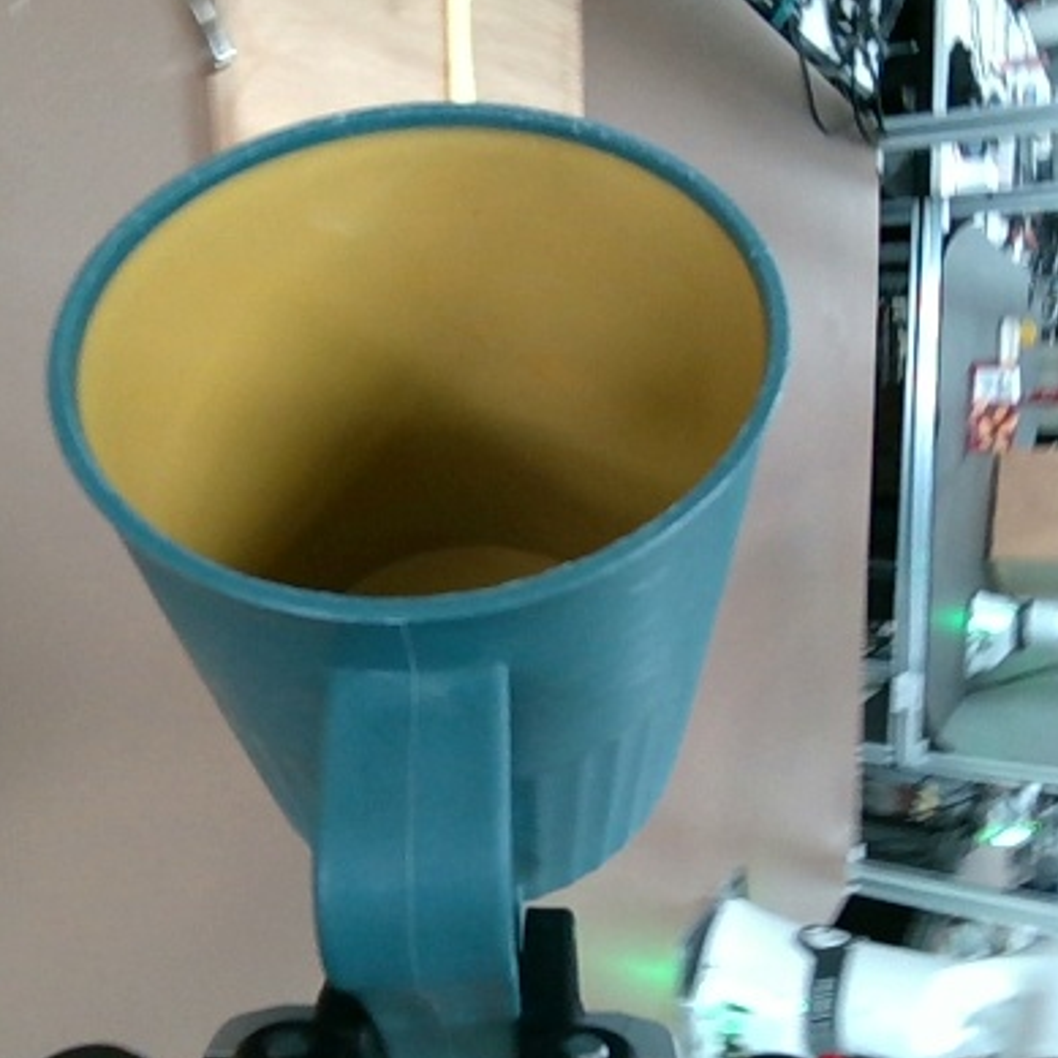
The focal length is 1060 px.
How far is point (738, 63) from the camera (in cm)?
100.8
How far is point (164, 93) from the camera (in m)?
0.436
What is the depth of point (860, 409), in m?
1.563
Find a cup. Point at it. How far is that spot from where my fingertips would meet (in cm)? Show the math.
Where the fingertips would meet: at (461, 965), depth ≈ 16.4 cm
Cup: at (414, 384), depth ≈ 16.1 cm
Forward = object depth - fingertip depth = 16.1 - 16.4 = -0.3 cm
Right of the fingertips ≈ -0.7 cm
Down from the fingertips ≈ -9.0 cm
Total distance = √(forward² + right² + down²) = √((-0.3)² + (-0.7)² + (-9.0)²) = 9.0 cm
